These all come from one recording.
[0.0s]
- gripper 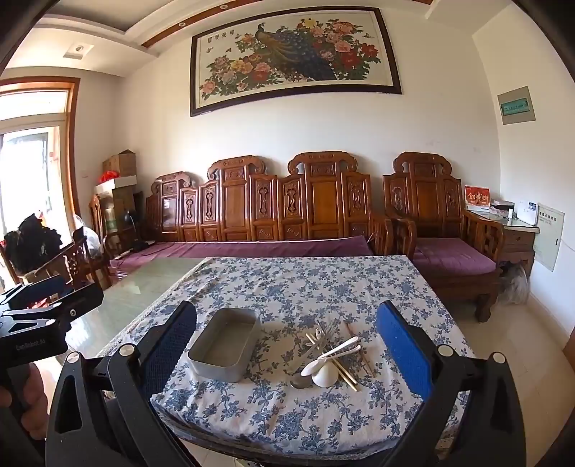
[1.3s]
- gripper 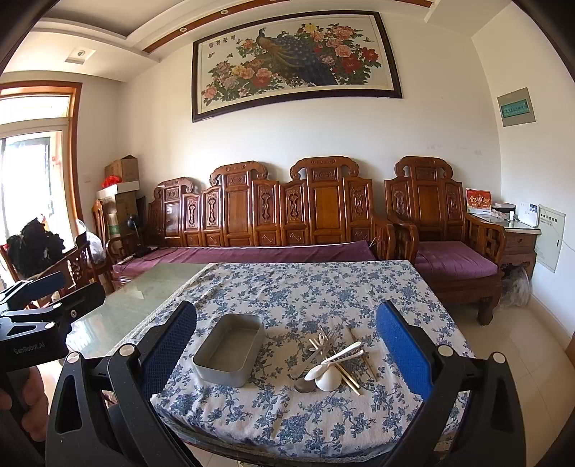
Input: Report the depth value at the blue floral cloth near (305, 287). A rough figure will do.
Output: About 0.81 meters.
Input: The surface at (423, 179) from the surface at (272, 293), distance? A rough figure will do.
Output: About 1.44 meters.
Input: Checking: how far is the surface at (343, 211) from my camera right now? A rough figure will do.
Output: About 1.58 meters.
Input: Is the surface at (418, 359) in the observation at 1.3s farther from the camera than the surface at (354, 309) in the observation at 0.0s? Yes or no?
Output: No.
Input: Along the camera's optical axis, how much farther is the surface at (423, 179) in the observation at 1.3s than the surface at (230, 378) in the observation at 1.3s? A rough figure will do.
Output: About 1.03 meters.
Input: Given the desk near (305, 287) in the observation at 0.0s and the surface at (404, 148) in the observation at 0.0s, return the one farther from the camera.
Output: The surface at (404, 148) in the observation at 0.0s.
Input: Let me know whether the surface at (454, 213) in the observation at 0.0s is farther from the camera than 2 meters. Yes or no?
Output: No.
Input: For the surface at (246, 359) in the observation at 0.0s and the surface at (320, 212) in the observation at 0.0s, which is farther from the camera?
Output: The surface at (320, 212) in the observation at 0.0s.
